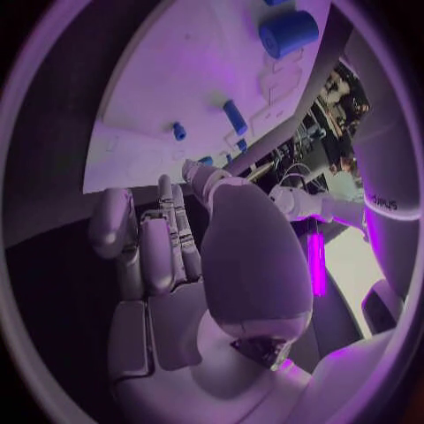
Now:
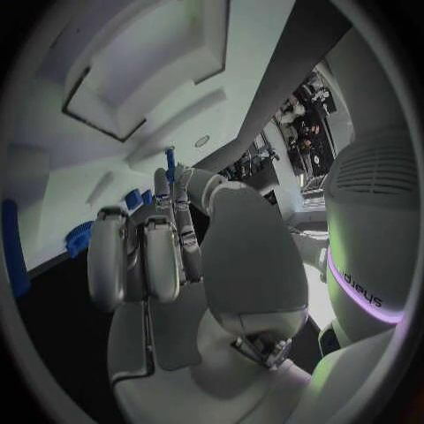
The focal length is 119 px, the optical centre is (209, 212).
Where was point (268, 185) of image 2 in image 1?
[318, 166]
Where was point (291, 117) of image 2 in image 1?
[338, 96]
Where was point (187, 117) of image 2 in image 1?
[279, 100]
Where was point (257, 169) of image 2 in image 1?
[307, 150]
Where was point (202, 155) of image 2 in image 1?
[275, 124]
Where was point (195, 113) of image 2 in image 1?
[282, 99]
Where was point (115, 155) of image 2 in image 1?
[252, 111]
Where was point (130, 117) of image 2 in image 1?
[274, 97]
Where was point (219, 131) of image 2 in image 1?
[286, 109]
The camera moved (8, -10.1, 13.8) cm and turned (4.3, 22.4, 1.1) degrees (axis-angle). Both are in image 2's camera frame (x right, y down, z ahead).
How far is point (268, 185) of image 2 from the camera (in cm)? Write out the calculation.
In image 1: (318, 166)
Lens distortion: too large to triangulate
Depth ~ 139.5 cm
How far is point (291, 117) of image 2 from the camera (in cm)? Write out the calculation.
In image 1: (338, 96)
Lens distortion: too large to triangulate
Depth ~ 170.4 cm
